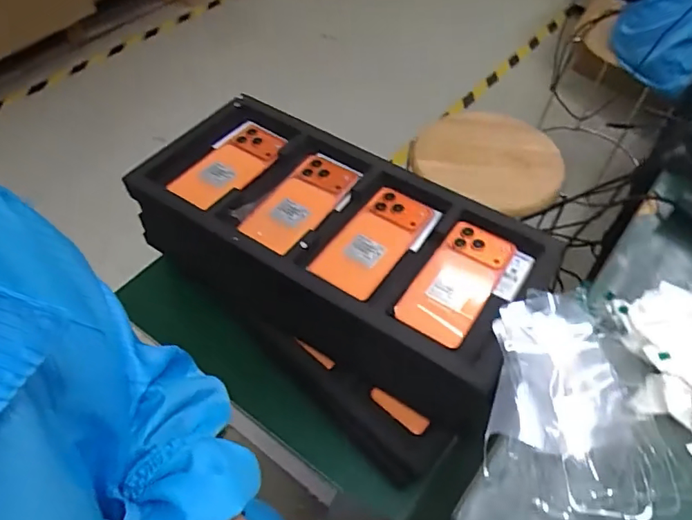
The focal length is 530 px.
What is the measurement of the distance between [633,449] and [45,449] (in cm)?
38.2

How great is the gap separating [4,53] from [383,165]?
58.57 inches

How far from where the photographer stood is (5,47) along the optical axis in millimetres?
1589

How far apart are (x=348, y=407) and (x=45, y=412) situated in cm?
41.9

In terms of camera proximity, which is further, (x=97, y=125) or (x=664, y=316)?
(x=97, y=125)

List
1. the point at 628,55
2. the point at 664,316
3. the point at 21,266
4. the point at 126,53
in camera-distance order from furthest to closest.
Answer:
the point at 126,53 → the point at 628,55 → the point at 664,316 → the point at 21,266

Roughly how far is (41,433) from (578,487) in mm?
343

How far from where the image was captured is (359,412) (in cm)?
62.1

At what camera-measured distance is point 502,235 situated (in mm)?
615

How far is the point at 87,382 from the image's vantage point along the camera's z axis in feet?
0.913

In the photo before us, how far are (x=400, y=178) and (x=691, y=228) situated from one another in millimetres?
316

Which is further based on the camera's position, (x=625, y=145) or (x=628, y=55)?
(x=625, y=145)

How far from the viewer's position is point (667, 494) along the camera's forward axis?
1.210 ft

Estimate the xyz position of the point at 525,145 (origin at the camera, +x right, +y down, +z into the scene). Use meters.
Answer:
(0.355, -0.227, 1.040)

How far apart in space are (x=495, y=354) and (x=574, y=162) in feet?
4.711

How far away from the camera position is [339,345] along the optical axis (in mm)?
607

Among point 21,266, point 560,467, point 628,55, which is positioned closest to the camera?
point 21,266

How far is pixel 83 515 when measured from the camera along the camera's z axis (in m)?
0.277

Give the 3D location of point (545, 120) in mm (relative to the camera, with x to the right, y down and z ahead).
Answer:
(640, -449, 1690)

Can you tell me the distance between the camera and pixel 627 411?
1.342 feet

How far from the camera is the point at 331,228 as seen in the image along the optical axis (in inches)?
24.40

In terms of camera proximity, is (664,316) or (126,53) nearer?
(664,316)

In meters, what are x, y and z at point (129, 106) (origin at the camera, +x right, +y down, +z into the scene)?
(-0.720, -0.511, 1.764)
